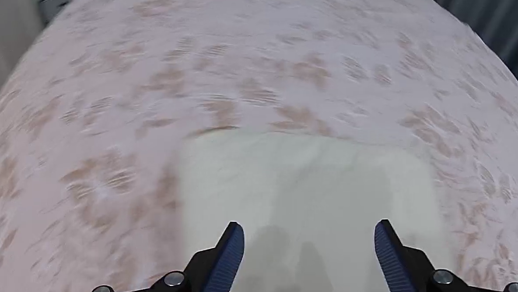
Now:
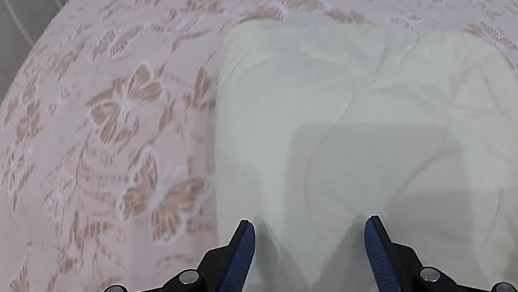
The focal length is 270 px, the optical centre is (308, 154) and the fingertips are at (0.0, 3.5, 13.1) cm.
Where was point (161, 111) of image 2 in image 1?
[131, 204]
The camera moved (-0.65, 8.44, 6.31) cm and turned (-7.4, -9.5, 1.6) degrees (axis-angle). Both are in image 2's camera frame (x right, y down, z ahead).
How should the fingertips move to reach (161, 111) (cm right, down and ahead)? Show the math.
Match in image 1: (131, 204)
Lens distortion: too large to triangulate
Estimated depth ≈ 29.4 cm
Right of the camera ≈ -18.1 cm
Down from the camera ≈ -5.3 cm
Offset = (right, down, depth) - fingertips = (-18.1, -5.3, 29.4) - (0.0, 3.5, 13.1) = (-18.1, -8.8, 16.3) cm
Is that point where the fingertips would close? no
